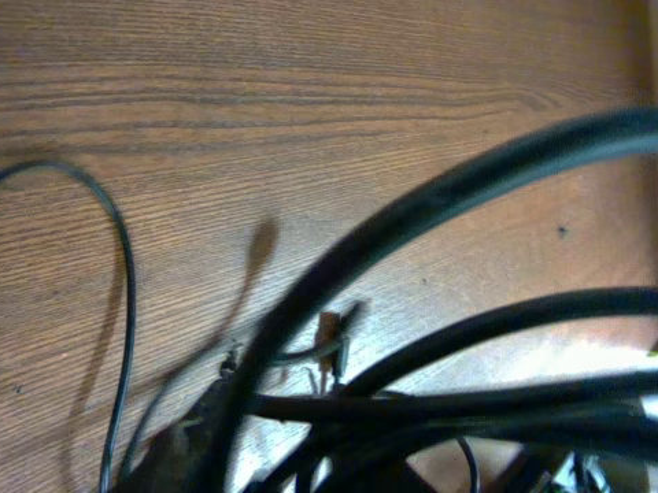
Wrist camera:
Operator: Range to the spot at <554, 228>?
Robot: ~18.5 inches
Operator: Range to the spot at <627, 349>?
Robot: ~25.4 inches
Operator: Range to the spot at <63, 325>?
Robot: ~6.3 inches
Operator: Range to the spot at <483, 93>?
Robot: ~14.7 inches
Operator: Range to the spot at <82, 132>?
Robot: ~6.5 inches
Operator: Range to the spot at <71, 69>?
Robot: ~6.4 inches
